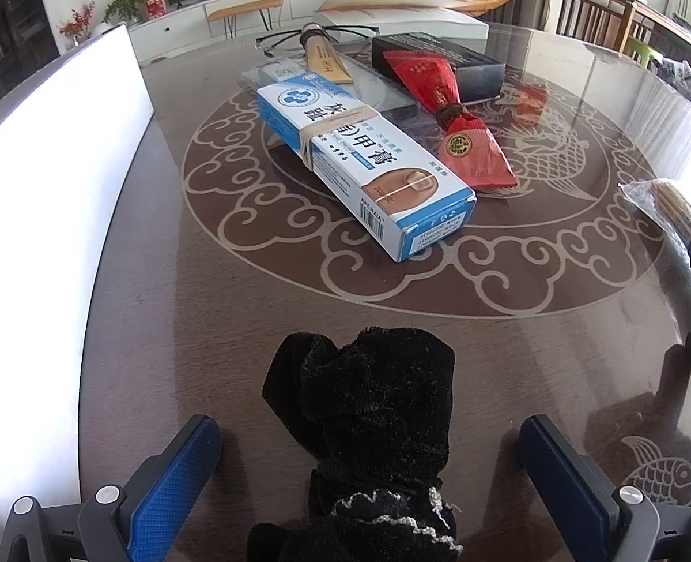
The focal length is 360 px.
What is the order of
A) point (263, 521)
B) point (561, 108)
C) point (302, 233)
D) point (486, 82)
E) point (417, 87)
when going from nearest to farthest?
point (263, 521)
point (302, 233)
point (417, 87)
point (486, 82)
point (561, 108)

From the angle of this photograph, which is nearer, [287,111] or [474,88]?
[287,111]

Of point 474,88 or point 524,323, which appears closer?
point 524,323

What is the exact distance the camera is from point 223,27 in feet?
6.500

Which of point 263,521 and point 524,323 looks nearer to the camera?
point 263,521

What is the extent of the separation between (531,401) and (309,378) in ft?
0.267

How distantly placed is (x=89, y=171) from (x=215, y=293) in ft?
0.389

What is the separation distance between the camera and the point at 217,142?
0.221m

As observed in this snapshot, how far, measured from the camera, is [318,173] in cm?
17.2

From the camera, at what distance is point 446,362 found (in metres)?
0.085

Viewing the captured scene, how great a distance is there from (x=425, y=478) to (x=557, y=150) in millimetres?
230

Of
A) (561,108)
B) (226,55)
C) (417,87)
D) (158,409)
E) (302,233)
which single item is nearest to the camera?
(158,409)

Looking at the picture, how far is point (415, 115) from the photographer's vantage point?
0.218 metres

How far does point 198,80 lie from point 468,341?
367 mm

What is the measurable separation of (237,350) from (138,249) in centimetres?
9.1

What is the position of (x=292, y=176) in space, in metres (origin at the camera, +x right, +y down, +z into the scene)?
(-0.029, -0.057, 0.189)

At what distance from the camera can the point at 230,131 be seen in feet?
0.749

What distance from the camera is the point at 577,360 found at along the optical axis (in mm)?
117

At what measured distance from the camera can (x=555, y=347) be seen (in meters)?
0.121

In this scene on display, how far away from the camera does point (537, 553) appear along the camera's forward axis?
7.7 centimetres

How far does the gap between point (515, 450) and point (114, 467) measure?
14.9 centimetres

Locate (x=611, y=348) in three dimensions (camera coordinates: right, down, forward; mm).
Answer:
(113, 26, 118)

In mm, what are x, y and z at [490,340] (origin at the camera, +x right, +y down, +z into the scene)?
(55, 22, 125)
